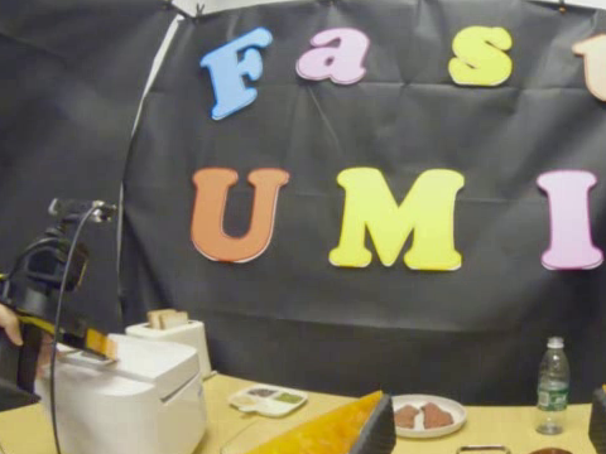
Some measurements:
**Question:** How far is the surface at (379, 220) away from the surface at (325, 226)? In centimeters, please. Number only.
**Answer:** 15.2

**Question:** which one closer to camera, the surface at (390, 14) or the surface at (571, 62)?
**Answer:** surface at (571, 62)

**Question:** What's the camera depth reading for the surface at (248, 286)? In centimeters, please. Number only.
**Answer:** 114.8

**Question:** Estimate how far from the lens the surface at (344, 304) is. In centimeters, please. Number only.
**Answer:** 105.7

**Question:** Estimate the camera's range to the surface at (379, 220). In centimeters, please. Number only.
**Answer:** 106.5

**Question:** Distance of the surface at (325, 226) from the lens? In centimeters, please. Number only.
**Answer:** 111.5

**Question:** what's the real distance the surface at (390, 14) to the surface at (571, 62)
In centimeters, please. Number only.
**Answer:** 59.8

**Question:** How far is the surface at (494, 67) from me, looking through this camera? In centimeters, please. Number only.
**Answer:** 101.3

